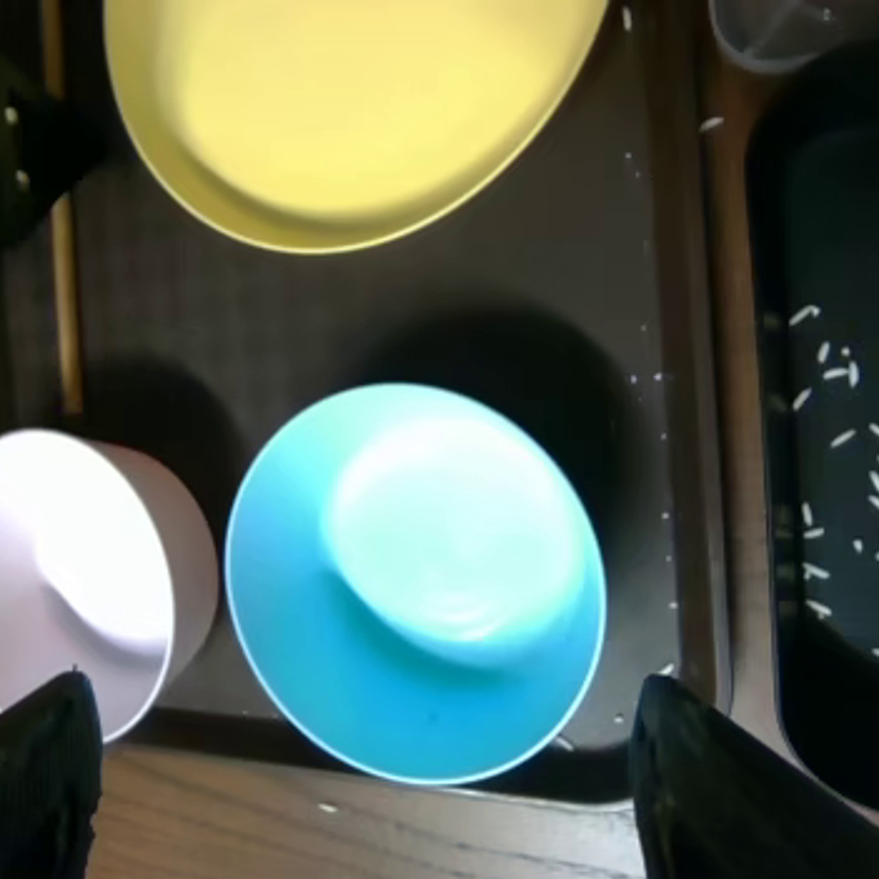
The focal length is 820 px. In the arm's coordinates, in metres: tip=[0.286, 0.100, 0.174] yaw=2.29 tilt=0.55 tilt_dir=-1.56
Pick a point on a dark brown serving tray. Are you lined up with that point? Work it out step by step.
Dark brown serving tray: pixel (527, 304)
Spot straight below the gripper: (583, 531)
Error right in the image ≈ -0.024 m
Error up in the image ≈ 0.068 m
Image right, in the arm's axes = (cos(yaw), sin(yaw)) = (cos(2.29), sin(2.29)) = (-0.659, 0.752)
Image up, in the arm's axes = (-sin(yaw), cos(yaw)) = (-0.752, -0.659)
Move = error right × image right + error up × image up = -0.024 × (-0.659, 0.752) + 0.068 × (-0.752, -0.659) = (-0.035, -0.063) m
Goal = tip + move = (0.286, 0.100) + (-0.035, -0.063) = (0.251, 0.037) m
Length of the move = √((-0.035)² + (-0.063)²) = 0.072 m
Lined up (within 0.02 m)? 0.072 ≥ 0.02, so no
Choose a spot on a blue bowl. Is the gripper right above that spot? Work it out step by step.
Blue bowl: pixel (416, 584)
Spot straight below the gripper: (583, 531)
Error right in the image ≈ -0.058 m
Error up in the image ≈ -0.027 m
Image right, in the arm's axes = (cos(yaw), sin(yaw)) = (cos(2.29), sin(2.29)) = (-0.659, 0.752)
Image up, in the arm's axes = (-sin(yaw), cos(yaw)) = (-0.752, -0.659)
Move = error right × image right + error up × image up = -0.058 × (-0.659, 0.752) + (-0.027) × (-0.752, -0.659) = (0.059, -0.026) m
Goal = tip + move = (0.286, 0.100) + (0.059, -0.026) = (0.345, 0.074) m
Length of the move = √(0.059² + (-0.026)²) = 0.064 m
Lined up (within 0.02 m)? 0.064 ≥ 0.02, so no
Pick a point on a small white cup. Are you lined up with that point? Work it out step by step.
Small white cup: pixel (76, 562)
Spot straight below the gripper: (583, 531)
Error right in the image ≈ -0.214 m
Error up in the image ≈ -0.035 m
Image right, in the arm's axes = (cos(yaw), sin(yaw)) = (cos(2.29), sin(2.29)) = (-0.659, 0.752)
Image up, in the arm's axes = (-sin(yaw), cos(yaw)) = (-0.752, -0.659)
Move = error right × image right + error up × image up = -0.214 × (-0.659, 0.752) + (-0.035) × (-0.752, -0.659) = (0.167, -0.138) m
Goal = tip + move = (0.286, 0.100) + (0.167, -0.138) = (0.453, -0.038) m
Length of the move = √(0.167² + (-0.138)²) = 0.217 m
Lined up (within 0.02 m)? 0.217 ≥ 0.02, so no
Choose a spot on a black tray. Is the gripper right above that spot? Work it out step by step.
Black tray: pixel (872, 179)
Spot straight below the gripper: (583, 531)
Error right in the image ≈ 0.071 m
Error up in the image ≈ 0.100 m
Image right, in the arm's axes = (cos(yaw), sin(yaw)) = (cos(2.29), sin(2.29)) = (-0.659, 0.752)
Image up, in the arm's axes = (-sin(yaw), cos(yaw)) = (-0.752, -0.659)
Move = error right × image right + error up × image up = 0.071 × (-0.659, 0.752) + 0.100 × (-0.752, -0.659) = (-0.122, -0.013) m
Goal = tip + move = (0.286, 0.100) + (-0.122, -0.013) = (0.164, 0.087) m
Length of the move = √((-0.122)² + (-0.013)²) = 0.123 m
Lined up (within 0.02 m)? 0.123 ≥ 0.02, so no
